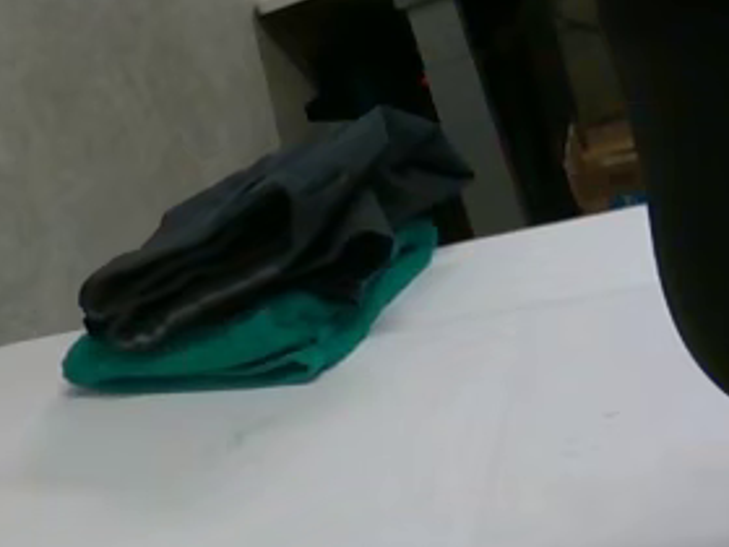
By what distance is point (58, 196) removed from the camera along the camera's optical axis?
1121 millimetres

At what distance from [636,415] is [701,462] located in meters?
0.048

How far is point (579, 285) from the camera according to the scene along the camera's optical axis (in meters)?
0.637

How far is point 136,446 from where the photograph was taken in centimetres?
62.1

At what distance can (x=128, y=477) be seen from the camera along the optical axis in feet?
1.925

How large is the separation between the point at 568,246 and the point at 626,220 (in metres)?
0.043

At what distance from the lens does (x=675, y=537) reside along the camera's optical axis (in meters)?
0.409

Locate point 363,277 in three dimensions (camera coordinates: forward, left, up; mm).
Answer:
(632, 3, -2)

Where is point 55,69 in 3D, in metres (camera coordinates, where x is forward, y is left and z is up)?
(1.163, 0.362, 0.241)

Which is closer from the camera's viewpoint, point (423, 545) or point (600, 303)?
point (423, 545)

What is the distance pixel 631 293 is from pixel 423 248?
15.9 cm

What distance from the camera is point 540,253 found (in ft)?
2.286

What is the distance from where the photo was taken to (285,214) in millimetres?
624

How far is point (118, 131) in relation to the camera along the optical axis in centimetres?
126.3

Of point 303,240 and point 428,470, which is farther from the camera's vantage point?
point 303,240

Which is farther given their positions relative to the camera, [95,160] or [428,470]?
[95,160]

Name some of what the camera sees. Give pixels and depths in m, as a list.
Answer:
- green cloth [235,345]: 0.635 m

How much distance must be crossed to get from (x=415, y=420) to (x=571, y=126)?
1694mm
